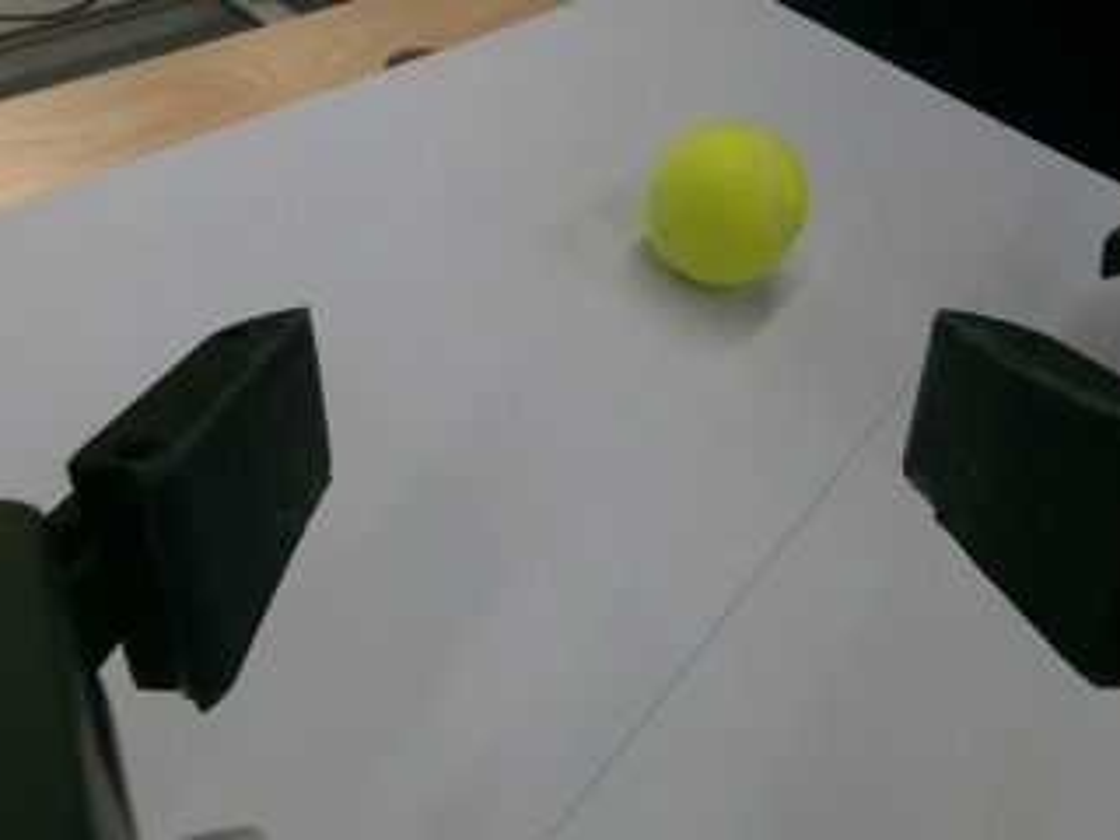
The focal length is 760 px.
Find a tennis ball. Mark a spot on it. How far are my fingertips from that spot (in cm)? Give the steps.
Where the fingertips would meet: at (603, 387), depth: about 10.8 cm
Tennis ball: at (726, 190), depth: about 29.1 cm
Forward = object depth - fingertip depth = 29.1 - 10.8 = 18.3 cm
Right of the fingertips: about 5.5 cm
Down from the fingertips: about -8.3 cm
Distance = sqrt(forward^2 + right^2 + down^2) = sqrt(18.3^2 + 5.5^2 + (-8.3)^2) = 20.8 cm
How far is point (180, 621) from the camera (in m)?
0.07
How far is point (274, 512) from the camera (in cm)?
8.9
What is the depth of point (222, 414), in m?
0.08
